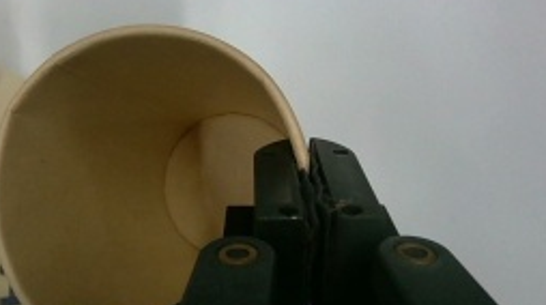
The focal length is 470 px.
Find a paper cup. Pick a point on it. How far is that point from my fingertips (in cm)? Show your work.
Where the fingertips would meet: pixel (295, 196), depth ≈ 11.4 cm
Paper cup: pixel (147, 112), depth ≈ 16.9 cm
Forward = object depth - fingertip depth = 16.9 - 11.4 = 5.5 cm
Right of the fingertips ≈ -4.9 cm
Down from the fingertips ≈ -2.7 cm
Distance = √(forward² + right² + down²) = √(5.5² + (-4.9)² + (-2.7)²) = 7.8 cm
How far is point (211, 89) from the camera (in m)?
0.16
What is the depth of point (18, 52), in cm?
25.0
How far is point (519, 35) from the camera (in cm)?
22.7
